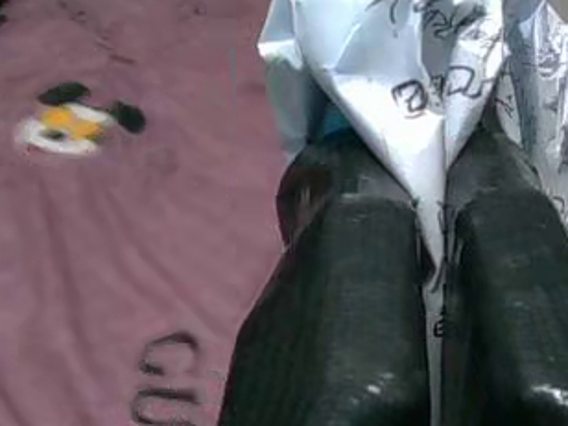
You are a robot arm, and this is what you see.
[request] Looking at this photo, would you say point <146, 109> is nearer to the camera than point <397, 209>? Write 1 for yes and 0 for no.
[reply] 0
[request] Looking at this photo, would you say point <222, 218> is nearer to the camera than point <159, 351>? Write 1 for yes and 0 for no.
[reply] 0
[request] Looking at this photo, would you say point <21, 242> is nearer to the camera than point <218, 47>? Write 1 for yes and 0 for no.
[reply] 1
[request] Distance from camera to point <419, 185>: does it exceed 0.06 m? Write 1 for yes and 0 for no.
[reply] 1
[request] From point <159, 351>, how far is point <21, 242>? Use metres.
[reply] Approximately 0.166 m.
